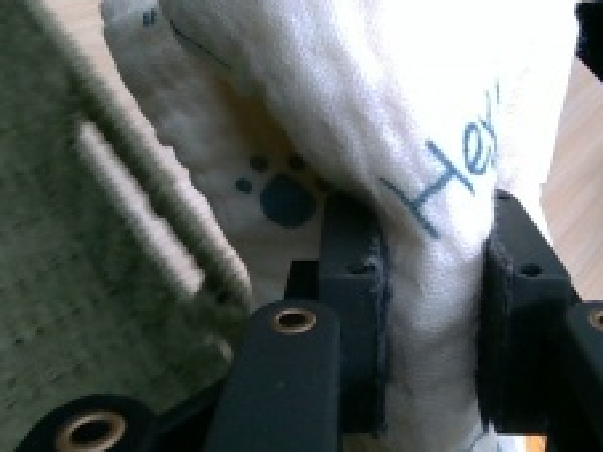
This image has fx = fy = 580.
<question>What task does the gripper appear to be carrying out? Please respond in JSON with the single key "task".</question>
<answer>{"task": "grasping a piece of white printed cloth"}</answer>
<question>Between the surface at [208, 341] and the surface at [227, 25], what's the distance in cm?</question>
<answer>17.0 centimeters</answer>
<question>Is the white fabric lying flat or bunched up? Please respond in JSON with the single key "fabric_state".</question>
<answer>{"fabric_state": "bunched up"}</answer>
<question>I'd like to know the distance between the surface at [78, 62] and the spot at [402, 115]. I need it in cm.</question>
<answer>16.2 centimeters</answer>
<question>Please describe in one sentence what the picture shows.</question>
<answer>The picture shows a black gripper holding a white cloth printed with blue lettering and a paw print, with a greenish woven textile to the left and a light wood-toned surface in the background.</answer>
